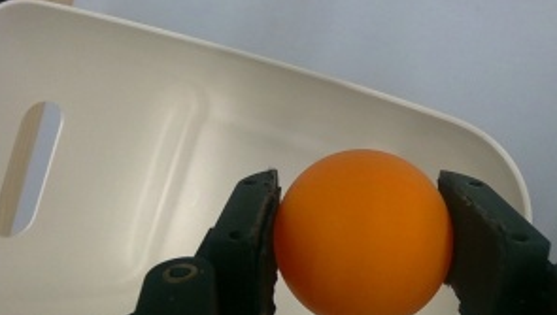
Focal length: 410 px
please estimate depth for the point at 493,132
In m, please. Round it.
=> approximately 0.26 m
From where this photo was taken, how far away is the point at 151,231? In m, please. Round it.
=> approximately 0.34 m
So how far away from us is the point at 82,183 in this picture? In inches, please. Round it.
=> approximately 12 in
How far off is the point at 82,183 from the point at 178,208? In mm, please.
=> approximately 72 mm
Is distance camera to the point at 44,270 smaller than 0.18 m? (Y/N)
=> N
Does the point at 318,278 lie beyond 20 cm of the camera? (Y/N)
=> N
